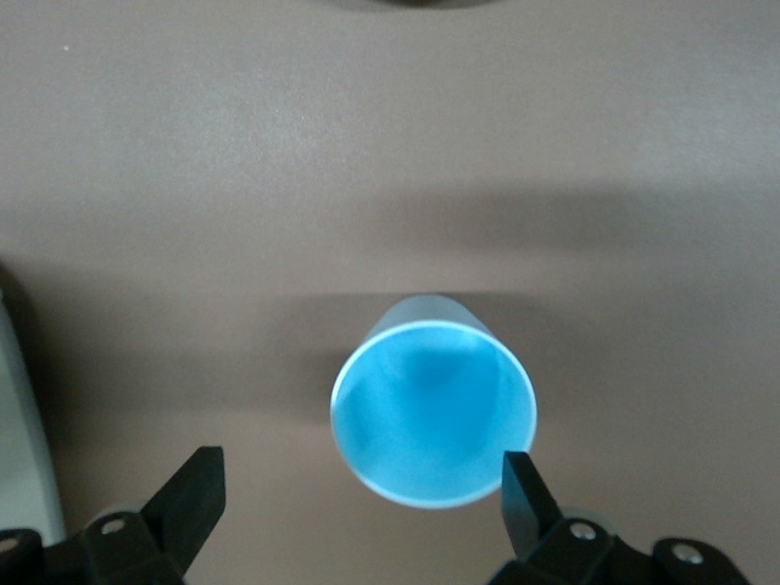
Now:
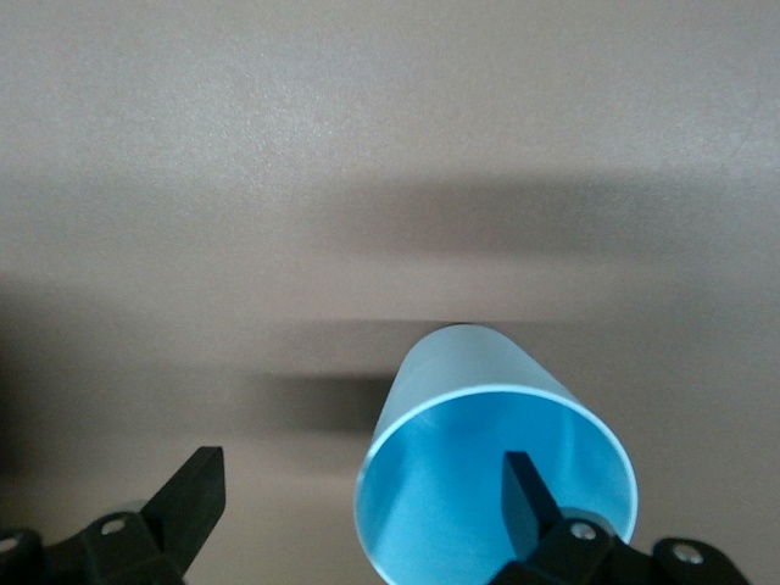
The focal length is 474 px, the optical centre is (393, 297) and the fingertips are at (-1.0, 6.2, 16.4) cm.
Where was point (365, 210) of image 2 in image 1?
[344, 206]
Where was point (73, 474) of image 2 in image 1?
[107, 443]
